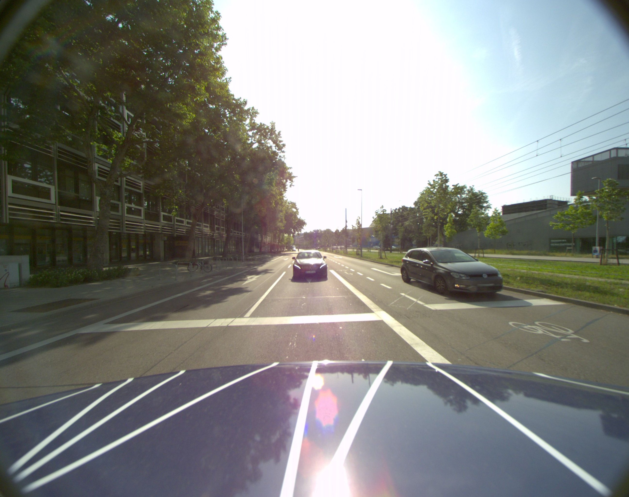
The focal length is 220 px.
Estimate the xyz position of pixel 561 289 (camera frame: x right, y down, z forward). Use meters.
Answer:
(7.48, 1.18, 6.73)

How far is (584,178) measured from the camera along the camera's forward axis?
30077 millimetres

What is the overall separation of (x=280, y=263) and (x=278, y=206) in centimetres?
815

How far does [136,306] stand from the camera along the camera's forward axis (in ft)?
23.4

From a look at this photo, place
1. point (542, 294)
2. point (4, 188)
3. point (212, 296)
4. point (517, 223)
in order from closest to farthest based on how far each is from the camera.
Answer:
point (542, 294)
point (212, 296)
point (4, 188)
point (517, 223)

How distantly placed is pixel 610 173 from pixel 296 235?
6362 cm

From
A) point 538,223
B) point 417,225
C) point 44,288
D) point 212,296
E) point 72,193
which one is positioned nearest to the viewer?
point 212,296

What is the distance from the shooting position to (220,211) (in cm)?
4102

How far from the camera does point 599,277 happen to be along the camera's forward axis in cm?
928

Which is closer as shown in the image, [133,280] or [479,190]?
[133,280]

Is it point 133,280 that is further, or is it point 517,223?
point 517,223

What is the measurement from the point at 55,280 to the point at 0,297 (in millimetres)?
2045

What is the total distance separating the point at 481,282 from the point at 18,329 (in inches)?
442

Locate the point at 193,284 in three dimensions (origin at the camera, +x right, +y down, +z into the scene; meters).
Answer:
(-6.42, 1.73, 11.63)

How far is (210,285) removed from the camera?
11104mm

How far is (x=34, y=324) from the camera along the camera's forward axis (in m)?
5.21

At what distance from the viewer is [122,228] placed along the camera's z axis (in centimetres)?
1872

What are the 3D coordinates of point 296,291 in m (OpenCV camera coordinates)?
(-0.76, 1.60, 8.76)

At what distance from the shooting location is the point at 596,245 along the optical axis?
78.6 feet

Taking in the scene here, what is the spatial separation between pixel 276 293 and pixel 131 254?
25646 millimetres

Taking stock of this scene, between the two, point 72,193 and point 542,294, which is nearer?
point 542,294

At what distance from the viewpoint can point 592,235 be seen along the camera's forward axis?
29.3m

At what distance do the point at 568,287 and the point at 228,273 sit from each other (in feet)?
56.4
